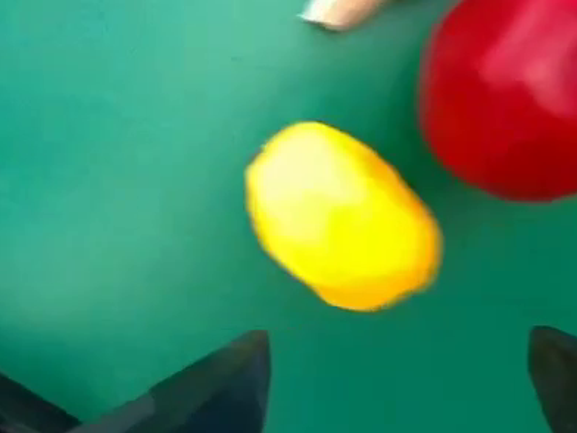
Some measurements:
### To widen the gap between the yellow lemon at (342, 214) and the red fruit at (548, 89) by nudging only the red fruit at (548, 89), which side of the red fruit at (548, 89) do you touch, right or left, in the camera's view?
Left.

### If the arm swaps the places of the yellow lemon at (342, 214) and the red fruit at (548, 89), which way does the yellow lemon at (342, 214) travel in the image, right or left?
Right.

### Sliding a ruler held flat across the picture from its bottom edge upward, which of the red fruit at (548, 89) or the yellow lemon at (342, 214) does the ruler reach first?
The yellow lemon.

